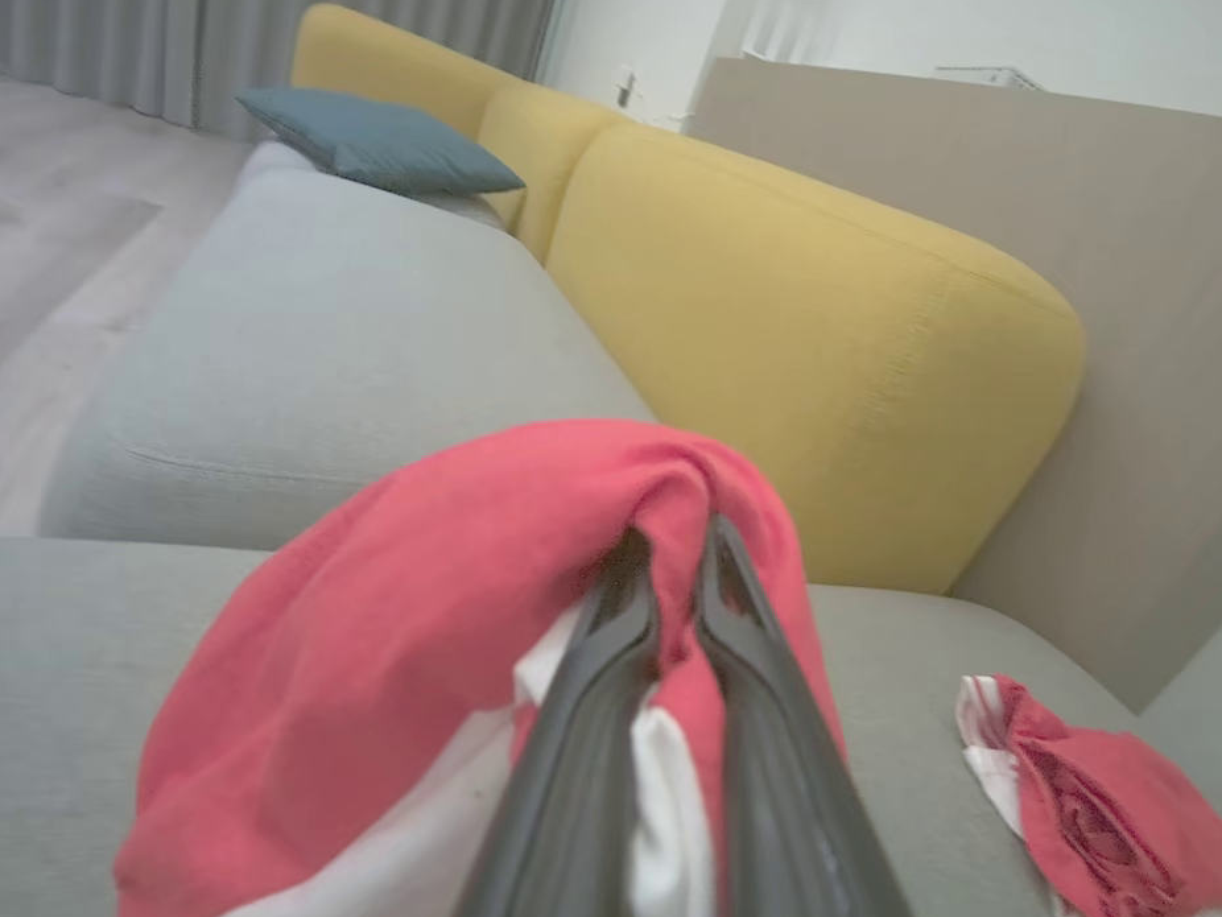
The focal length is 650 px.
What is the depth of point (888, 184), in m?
1.04
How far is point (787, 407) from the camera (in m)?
0.68
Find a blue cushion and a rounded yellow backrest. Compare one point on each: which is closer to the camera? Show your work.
Blue cushion: at (376, 141), depth ~ 135.1 cm
Rounded yellow backrest: at (820, 331), depth ~ 65.5 cm
Comparison: 65.5 < 135.1
Answer: rounded yellow backrest
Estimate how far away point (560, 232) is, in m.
1.44
